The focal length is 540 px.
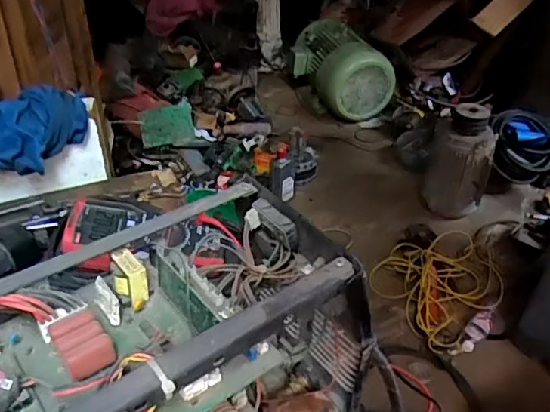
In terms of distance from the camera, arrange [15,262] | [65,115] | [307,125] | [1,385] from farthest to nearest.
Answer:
[307,125] → [65,115] → [15,262] → [1,385]

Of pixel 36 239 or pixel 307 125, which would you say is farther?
pixel 307 125

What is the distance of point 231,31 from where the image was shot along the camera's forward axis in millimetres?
1572

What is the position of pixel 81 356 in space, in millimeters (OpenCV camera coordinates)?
(-110, 86, 307)

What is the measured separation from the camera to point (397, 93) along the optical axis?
1.682m

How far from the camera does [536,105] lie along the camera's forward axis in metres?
1.559

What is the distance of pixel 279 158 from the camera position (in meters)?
1.547

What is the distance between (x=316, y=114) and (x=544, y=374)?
100.6 centimetres

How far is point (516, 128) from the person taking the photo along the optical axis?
1496mm

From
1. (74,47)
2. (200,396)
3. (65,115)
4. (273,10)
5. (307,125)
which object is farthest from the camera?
(307,125)

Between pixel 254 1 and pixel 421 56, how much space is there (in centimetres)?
50.3

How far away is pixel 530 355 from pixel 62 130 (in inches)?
50.20

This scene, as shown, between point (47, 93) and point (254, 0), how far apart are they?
101.2 centimetres

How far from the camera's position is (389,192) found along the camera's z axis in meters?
1.657

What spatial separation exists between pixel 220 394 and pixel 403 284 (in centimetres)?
125.6

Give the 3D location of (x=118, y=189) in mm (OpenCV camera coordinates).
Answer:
(-210, -22, 726)

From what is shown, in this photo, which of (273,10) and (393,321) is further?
(273,10)

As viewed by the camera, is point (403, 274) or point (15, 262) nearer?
point (15, 262)

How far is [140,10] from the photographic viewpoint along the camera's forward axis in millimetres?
1541

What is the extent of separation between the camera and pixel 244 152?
5.281ft

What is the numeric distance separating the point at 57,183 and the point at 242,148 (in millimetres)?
918

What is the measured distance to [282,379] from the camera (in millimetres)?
528

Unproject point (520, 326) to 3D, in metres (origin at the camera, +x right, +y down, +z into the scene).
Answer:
(0.640, 0.314, 1.391)
